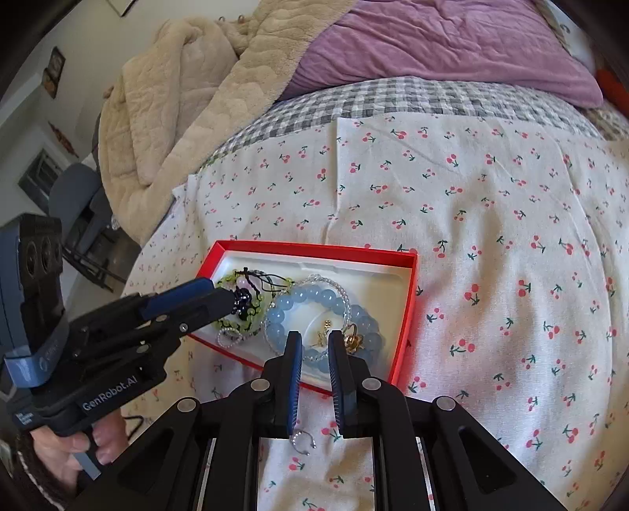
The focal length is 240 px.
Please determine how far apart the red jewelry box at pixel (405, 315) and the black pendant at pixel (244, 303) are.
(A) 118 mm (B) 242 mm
(A) 118 mm

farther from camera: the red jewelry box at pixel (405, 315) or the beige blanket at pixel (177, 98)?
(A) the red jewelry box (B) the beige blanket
(B) the beige blanket

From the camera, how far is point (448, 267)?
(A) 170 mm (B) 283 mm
(A) 170 mm

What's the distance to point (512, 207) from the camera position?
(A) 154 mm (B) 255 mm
(A) 154 mm

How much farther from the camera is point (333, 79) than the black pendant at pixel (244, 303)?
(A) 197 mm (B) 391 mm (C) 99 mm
(A) 197 mm

